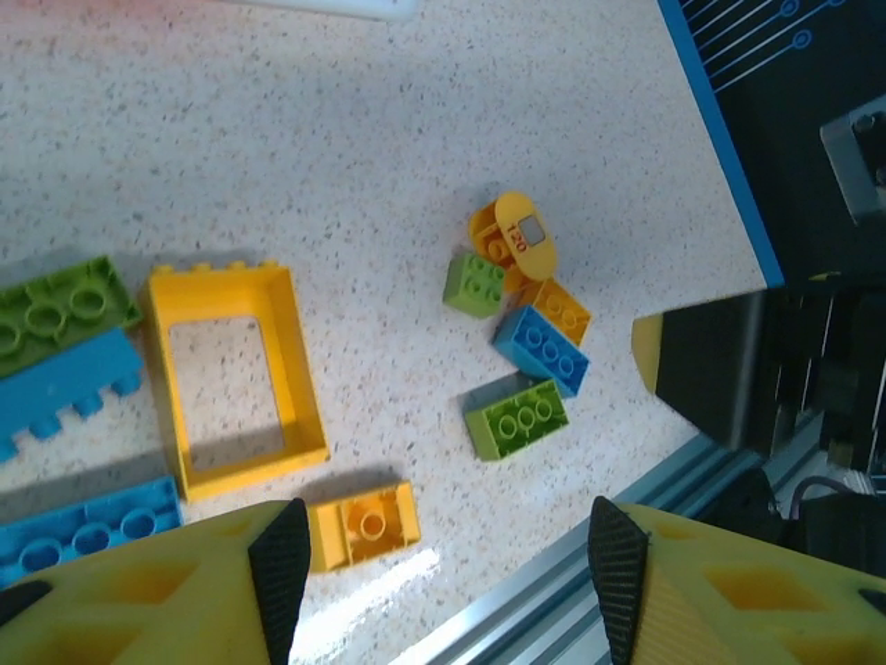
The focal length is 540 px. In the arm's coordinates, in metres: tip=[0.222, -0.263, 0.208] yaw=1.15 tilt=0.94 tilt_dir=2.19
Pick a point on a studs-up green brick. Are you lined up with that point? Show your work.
Studs-up green brick: pixel (475, 280)
Where the gripper would land if lowered straight down: (214, 505)
Offset right in the image ≈ 0.131 m
Offset up in the image ≈ 0.134 m
Image right, in the arm's axes = (cos(yaw), sin(yaw)) = (cos(1.15), sin(1.15)) = (0.408, 0.913)
Image up, in the arm's axes = (-sin(yaw), cos(yaw)) = (-0.913, 0.408)
Move = offset right × image right + offset up × image up = 0.131 × (0.408, 0.913) + 0.134 × (-0.913, 0.408) = (-0.069, 0.174) m
Target = tip + move = (0.222, -0.263) + (-0.069, 0.174) = (0.153, -0.089) m
Length of the move = √((-0.069)² + 0.174²) = 0.187 m
Lined up (within 0.02 m)? 0.187 ≥ 0.02, so no
